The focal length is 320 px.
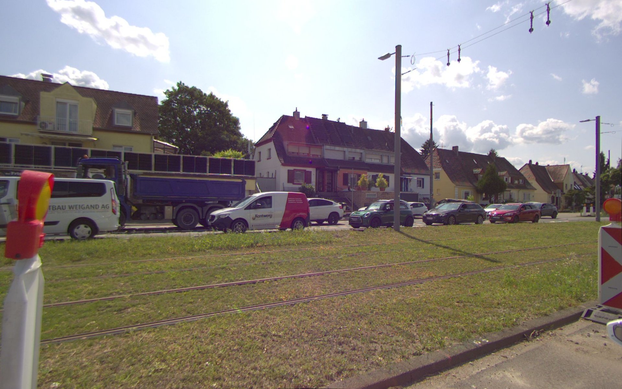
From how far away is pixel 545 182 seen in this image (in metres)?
65.2

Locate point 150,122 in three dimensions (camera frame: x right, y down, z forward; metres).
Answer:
(-13.59, -5.98, 26.55)

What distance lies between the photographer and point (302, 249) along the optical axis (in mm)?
9259

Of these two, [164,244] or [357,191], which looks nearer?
[164,244]

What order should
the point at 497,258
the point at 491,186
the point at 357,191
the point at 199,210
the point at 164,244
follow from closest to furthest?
the point at 497,258 → the point at 164,244 → the point at 199,210 → the point at 357,191 → the point at 491,186

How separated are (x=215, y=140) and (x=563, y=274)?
38453 millimetres

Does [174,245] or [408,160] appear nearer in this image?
[174,245]

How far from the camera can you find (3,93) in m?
22.3

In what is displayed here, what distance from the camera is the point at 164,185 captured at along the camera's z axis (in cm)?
1538

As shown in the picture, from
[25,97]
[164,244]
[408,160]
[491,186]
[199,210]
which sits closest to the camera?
[164,244]

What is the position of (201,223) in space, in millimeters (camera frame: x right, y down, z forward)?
(-6256, 1412, 17815)

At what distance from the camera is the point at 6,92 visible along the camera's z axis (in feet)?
73.5

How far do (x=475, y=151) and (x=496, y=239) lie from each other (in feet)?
168

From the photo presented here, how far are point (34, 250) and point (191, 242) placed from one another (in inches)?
143

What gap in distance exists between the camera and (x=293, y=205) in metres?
14.2

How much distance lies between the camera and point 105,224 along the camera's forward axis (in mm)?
10590

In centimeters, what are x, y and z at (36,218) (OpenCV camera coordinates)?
(-834, 61, 959)

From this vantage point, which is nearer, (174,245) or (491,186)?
(174,245)

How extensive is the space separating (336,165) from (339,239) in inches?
985

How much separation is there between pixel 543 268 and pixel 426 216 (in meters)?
13.9

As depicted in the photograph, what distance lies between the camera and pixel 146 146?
26236 mm

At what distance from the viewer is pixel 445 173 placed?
48.1 metres

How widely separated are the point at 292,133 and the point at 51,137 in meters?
21.3
